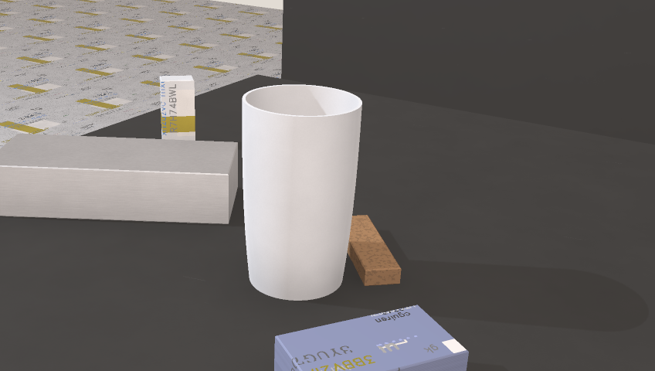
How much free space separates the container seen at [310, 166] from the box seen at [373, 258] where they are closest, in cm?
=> 1.0
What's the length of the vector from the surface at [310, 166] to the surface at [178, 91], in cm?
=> 32.5
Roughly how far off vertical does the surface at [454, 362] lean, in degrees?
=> 0
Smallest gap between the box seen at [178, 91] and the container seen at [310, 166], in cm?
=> 24.7
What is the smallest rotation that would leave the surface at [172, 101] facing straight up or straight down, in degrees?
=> 90
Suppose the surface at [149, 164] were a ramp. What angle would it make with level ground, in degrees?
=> 0
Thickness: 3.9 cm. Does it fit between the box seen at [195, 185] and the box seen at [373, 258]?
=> Yes.
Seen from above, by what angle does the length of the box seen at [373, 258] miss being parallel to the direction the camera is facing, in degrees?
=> 13
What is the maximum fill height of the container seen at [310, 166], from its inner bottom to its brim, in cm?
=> 12.2
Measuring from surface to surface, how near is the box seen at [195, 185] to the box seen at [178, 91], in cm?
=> 9.6
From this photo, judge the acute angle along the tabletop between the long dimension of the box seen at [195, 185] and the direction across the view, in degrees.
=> 1
